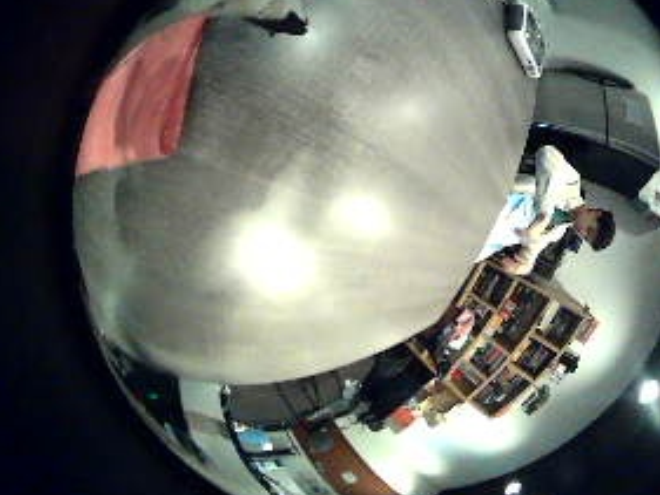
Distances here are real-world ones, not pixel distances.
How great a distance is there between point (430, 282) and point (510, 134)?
354 mm

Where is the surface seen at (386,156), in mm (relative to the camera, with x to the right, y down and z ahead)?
(48, -84, 142)

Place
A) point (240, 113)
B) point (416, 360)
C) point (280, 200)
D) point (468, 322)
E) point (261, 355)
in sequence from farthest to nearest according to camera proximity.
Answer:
point (416, 360)
point (468, 322)
point (261, 355)
point (280, 200)
point (240, 113)

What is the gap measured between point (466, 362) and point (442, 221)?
2.07 m

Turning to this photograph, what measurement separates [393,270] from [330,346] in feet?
0.49

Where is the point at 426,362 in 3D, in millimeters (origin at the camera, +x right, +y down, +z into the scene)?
(1019, 1453, 1745)

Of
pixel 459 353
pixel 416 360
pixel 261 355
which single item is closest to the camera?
pixel 261 355

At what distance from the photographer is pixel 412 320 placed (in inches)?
12.78

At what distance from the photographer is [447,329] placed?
3.528ft

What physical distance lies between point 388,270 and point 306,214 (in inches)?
5.18

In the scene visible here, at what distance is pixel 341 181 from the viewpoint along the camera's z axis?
0.14 m

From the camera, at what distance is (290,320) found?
204mm

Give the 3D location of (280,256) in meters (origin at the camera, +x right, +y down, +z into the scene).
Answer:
(-0.044, 0.009, 0.162)

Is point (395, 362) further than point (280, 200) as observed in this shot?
Yes

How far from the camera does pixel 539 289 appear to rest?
79.5cm

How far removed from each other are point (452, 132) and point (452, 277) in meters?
0.29

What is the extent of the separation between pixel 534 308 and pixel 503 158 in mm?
1813

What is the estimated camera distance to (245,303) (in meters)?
0.17

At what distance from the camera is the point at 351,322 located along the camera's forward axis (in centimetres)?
24.7

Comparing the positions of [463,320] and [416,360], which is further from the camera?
[416,360]

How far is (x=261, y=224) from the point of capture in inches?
5.63

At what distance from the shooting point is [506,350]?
3.230ft

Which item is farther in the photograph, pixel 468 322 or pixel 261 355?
pixel 468 322
